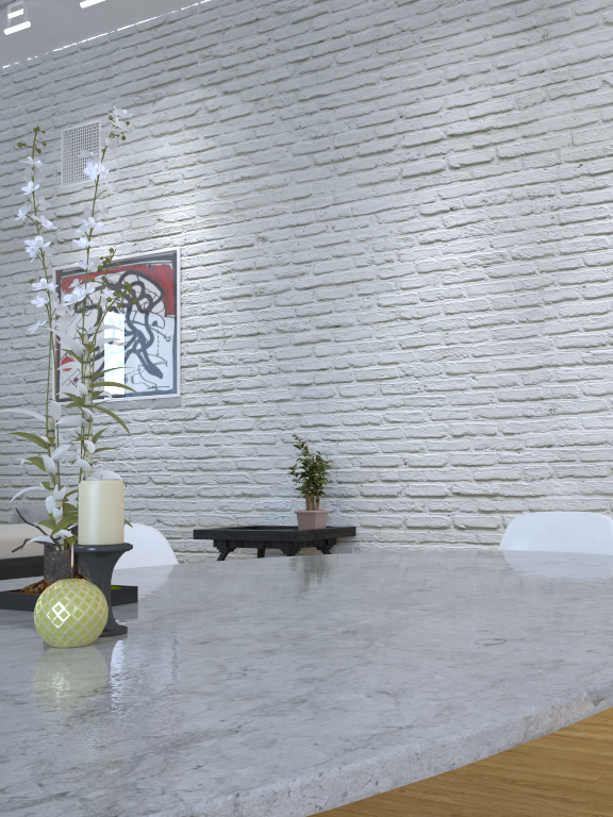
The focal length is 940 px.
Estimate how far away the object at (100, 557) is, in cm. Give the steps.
Edge pixels: (103, 479), (103, 635)
Real size ≈ 15.1 cm
Size in pixels = 635 - 479 = 156 px
Depth = focal length × real size / size in pixels = 940 × 15.1 / 156 = 91.0 cm
